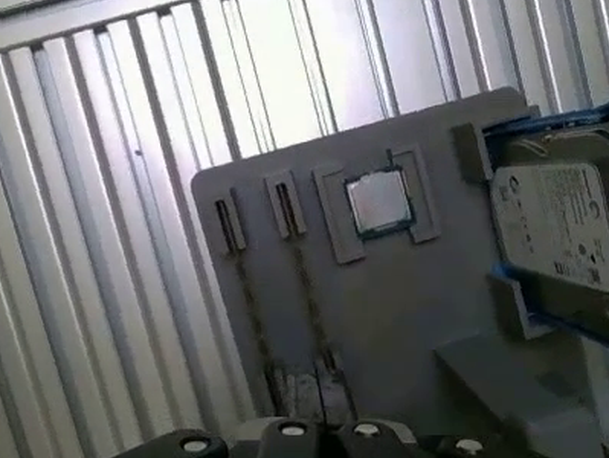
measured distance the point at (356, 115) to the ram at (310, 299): 12cm
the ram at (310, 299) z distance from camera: 37cm
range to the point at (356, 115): 37cm
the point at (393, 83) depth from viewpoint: 37cm
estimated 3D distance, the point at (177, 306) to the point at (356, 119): 16cm
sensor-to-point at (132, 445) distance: 38cm
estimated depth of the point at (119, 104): 36cm
